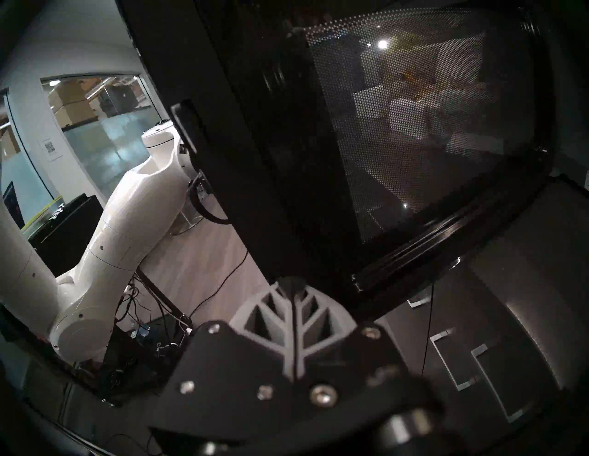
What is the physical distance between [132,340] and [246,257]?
43.68 inches

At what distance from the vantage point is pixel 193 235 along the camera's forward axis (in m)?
2.71

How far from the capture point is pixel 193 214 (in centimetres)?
325.3

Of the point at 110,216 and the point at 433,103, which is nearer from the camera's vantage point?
the point at 433,103

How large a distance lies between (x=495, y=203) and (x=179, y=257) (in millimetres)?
2615

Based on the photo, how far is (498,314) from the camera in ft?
0.59

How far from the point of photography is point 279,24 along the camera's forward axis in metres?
0.11

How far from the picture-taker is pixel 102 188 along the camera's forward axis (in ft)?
7.88

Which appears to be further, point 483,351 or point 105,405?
point 105,405

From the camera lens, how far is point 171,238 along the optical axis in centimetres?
287.5

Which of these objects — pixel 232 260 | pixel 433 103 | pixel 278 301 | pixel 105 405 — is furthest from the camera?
pixel 232 260

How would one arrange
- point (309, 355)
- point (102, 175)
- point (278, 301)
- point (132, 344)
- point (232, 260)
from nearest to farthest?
point (309, 355) → point (278, 301) → point (132, 344) → point (232, 260) → point (102, 175)

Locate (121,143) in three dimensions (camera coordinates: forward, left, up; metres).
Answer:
(2.878, 2.429, 1.138)

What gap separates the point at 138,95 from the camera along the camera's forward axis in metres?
3.44

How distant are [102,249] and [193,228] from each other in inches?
110.68

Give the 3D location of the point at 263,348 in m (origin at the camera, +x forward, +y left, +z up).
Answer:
(0.065, 0.008, -0.038)

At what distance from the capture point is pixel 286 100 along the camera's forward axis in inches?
5.11

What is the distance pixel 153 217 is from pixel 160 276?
2.31 meters

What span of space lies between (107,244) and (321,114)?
0.30m

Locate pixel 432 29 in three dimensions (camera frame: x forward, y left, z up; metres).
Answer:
(0.140, -0.111, 0.152)

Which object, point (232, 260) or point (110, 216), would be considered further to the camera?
point (232, 260)

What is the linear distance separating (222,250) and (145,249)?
75.51 inches

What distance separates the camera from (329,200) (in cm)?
16.8
